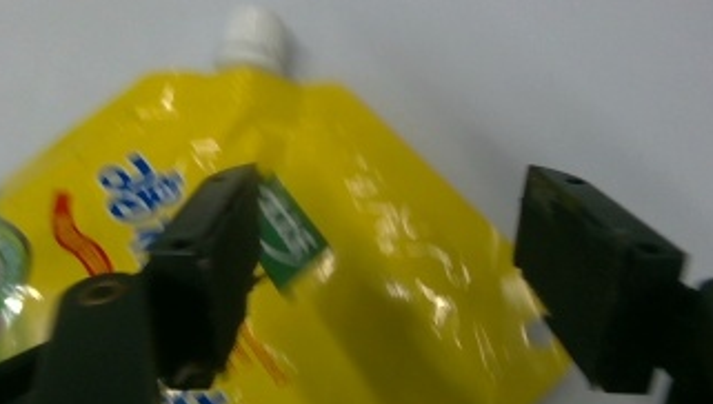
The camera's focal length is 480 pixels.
camera proximity the spot at <629, 94> vs the spot at <389, 296>	the spot at <389, 296>
the pouch near <374, 298> / the spot at <629, 94> distance	11.3 cm
distance from camera to the pouch near <374, 298>	13.1 cm
lens-to-spot at <38, 132> distance	16.3 cm
the spot at <358, 198> distance from viewpoint	13.7 cm
depth at the spot at <476, 251>	13.7 cm
